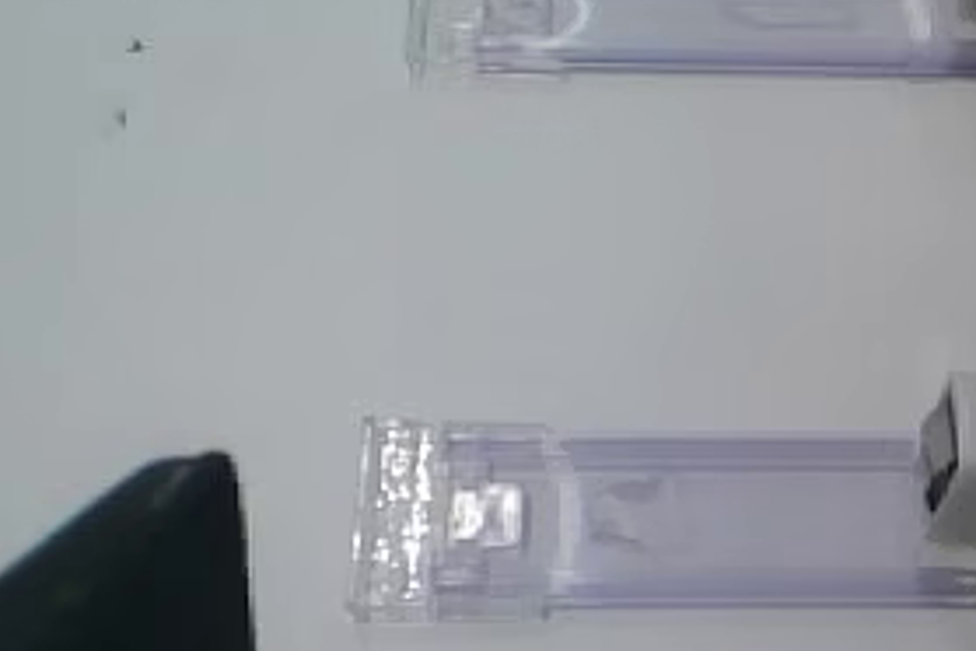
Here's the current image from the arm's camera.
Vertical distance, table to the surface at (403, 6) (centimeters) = 0.0
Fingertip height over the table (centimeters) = 20.0
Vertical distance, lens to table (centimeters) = 31.5
